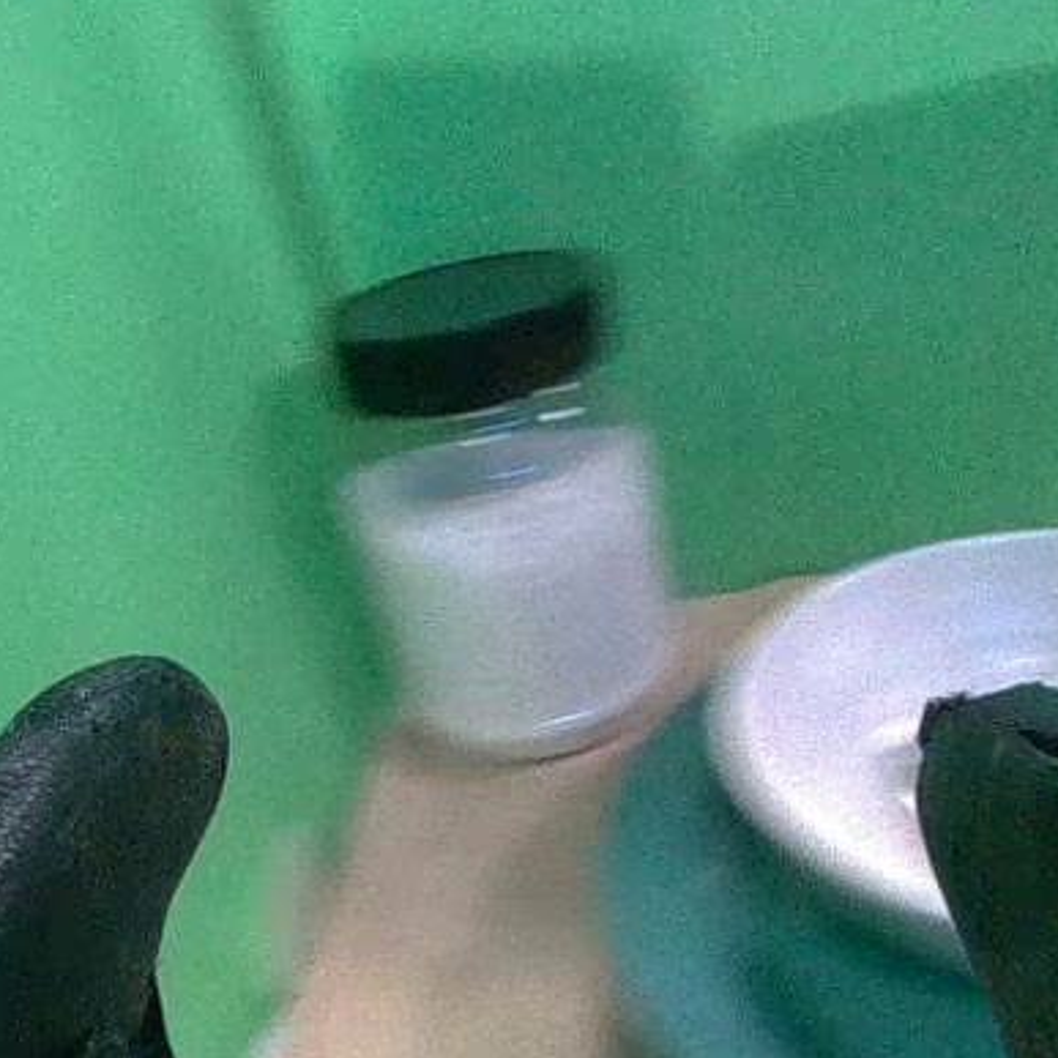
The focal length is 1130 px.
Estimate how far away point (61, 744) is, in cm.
7.9
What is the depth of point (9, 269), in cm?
26.3
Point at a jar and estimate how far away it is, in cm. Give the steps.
Pixel: (501, 518)
Endpoints: (356, 545), (648, 472)
Size in pixels = sqrt((648 - 356)**2 + (545 - 472)**2) = 301 px
Real size ~ 10.6 cm
Depth = focal length * real size / size in pixels = 1130 * 10.6 / 301 = 39.8 cm
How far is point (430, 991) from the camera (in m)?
0.316
